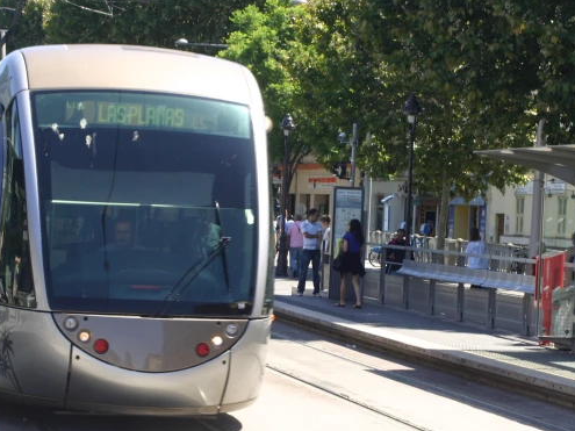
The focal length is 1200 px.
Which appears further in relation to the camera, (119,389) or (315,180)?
(315,180)

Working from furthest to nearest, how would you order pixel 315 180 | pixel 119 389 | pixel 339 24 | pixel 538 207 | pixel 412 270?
1. pixel 315 180
2. pixel 339 24
3. pixel 538 207
4. pixel 412 270
5. pixel 119 389

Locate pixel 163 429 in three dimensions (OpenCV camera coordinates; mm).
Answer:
(-1004, 1727, 9729)

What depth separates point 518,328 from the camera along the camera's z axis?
18.5 m

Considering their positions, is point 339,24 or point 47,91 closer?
point 47,91

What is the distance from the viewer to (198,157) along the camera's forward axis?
953cm

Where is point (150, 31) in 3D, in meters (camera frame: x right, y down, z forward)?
(-5.57, -7.46, 48.56)

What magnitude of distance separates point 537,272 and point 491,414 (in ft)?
16.8

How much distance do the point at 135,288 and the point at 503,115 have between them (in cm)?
1450

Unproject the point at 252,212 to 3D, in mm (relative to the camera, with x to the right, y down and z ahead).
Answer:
(-276, -28, 9486)

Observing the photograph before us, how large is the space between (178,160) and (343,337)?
9.58 metres

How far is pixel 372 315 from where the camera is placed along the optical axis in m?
21.0

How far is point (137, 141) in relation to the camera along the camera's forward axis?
9.48 metres

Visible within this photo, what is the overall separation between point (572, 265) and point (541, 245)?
673mm

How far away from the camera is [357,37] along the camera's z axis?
25.0 metres

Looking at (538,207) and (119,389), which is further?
(538,207)

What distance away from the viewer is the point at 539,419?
11.6 m

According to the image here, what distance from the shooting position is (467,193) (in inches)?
1542

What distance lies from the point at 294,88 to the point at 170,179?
3208 centimetres

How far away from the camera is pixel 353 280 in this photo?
22810 millimetres

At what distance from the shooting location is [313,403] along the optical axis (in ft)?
38.0

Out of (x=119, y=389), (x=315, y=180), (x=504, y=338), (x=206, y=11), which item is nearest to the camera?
(x=119, y=389)

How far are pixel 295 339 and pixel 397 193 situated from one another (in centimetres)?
4139
